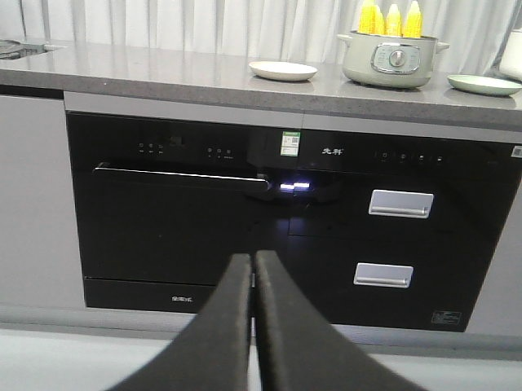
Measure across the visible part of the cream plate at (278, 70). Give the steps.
Actual size ~ 17.8 cm
Endpoints: (251, 69), (315, 73)
Size in pixels = sqrt((315 - 251)**2 + (73 - 69)**2) = 64 px
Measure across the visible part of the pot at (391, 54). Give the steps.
Actual size ~ 12.4 cm
Endpoints: (389, 86), (393, 36)
Size in pixels = sqrt((393 - 389)**2 + (86 - 36)**2) = 50 px
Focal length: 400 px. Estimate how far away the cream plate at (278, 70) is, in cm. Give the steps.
Distance from the camera = focal length * actual size / size in pixels = 400 * 17.8 / 64 = 111.2 cm
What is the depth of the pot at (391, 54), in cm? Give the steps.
Distance from the camera = focal length * actual size / size in pixels = 400 * 12.4 / 50 = 99.2 cm
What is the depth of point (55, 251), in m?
1.170
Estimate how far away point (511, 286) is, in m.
1.227
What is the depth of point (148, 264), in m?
1.186
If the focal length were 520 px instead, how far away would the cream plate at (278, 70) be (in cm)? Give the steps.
Distance from the camera = focal length * actual size / size in pixels = 520 * 17.8 / 64 = 144.6 cm
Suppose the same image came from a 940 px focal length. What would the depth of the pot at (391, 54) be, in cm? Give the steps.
Distance from the camera = focal length * actual size / size in pixels = 940 * 12.4 / 50 = 233.1 cm
